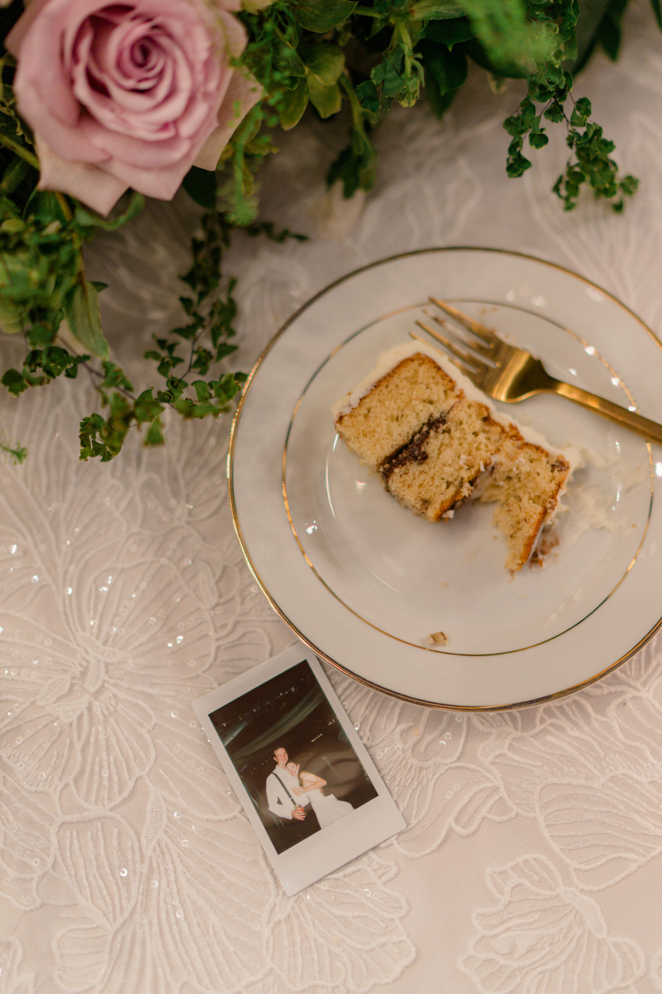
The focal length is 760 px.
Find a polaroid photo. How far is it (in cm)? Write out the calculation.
Position in the image: (299, 768)
Edge pixels: (249, 671), (344, 862)
Span in pixels = sqrt((344 - 249)^2 + (862 - 671)^2) = 213 px
Real span ≈ 8.5 cm
Distance from the camera = focal length * real span / span in pixels = 760 * 8.5 / 213 = 30.3 cm
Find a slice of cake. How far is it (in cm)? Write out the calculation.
Position in the image: (451, 445)
Edge pixels: (358, 384), (553, 513)
Span in pixels = sqrt((553 - 358)^2 + (513 - 384)^2) = 234 px
Real span ≈ 9.2 cm
Distance from the camera = focal length * real span / span in pixels = 760 * 9.2 / 234 = 29.9 cm
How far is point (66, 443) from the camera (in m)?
0.325
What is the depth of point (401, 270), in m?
0.309
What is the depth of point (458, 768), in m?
0.305
